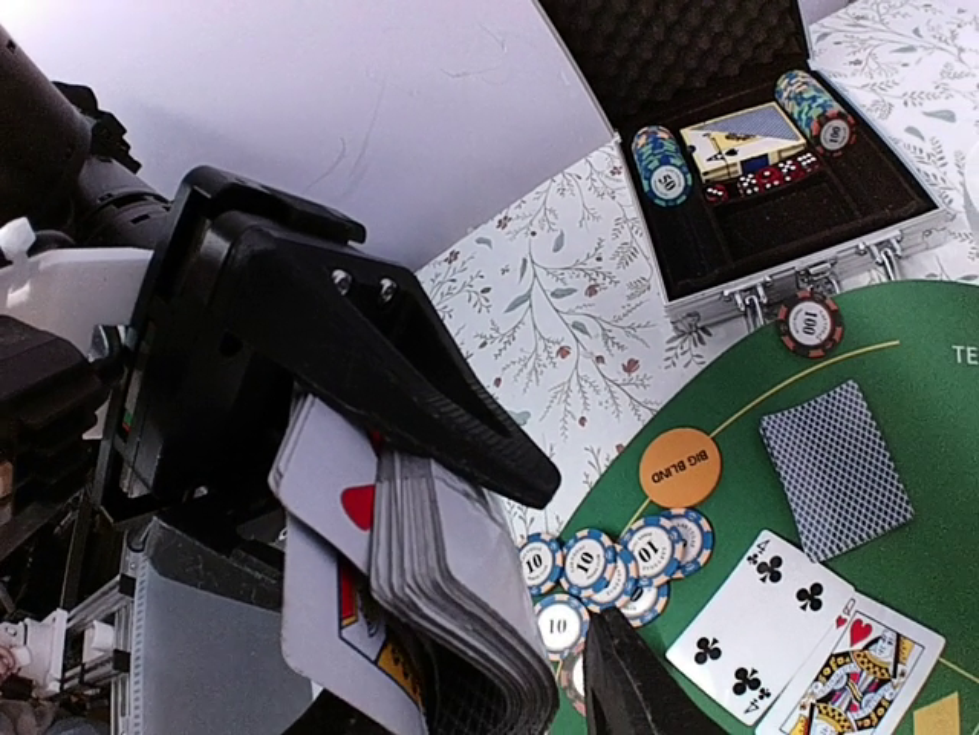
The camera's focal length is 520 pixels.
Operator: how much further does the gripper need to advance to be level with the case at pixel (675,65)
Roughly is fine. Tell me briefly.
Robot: 39 cm ahead.
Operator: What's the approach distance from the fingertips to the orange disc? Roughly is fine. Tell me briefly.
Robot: 17 cm forward.
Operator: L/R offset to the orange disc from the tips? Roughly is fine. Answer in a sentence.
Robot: It comes to 11 cm right.
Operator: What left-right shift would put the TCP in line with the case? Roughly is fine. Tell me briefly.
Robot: Something like 16 cm right.
